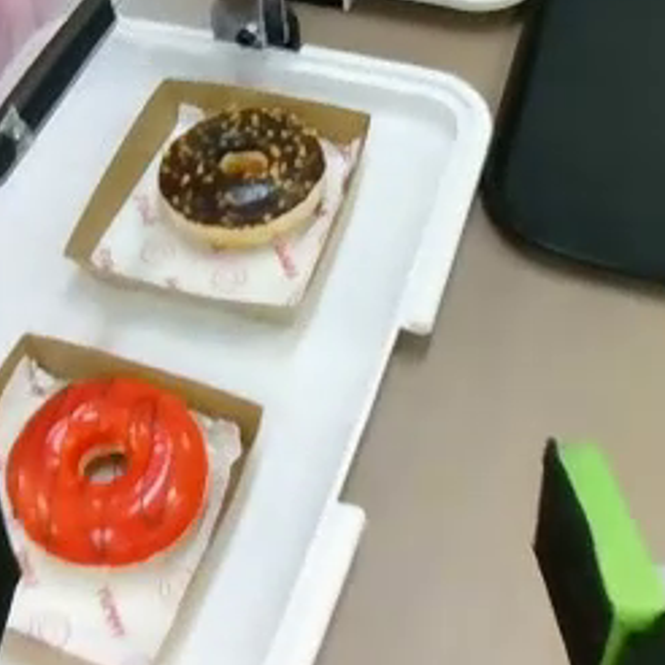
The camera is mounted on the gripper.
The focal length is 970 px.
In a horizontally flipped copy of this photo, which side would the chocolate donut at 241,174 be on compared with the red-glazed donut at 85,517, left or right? left
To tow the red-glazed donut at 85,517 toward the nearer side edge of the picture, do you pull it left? yes
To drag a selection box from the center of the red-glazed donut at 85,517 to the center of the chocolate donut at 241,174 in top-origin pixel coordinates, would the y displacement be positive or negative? negative
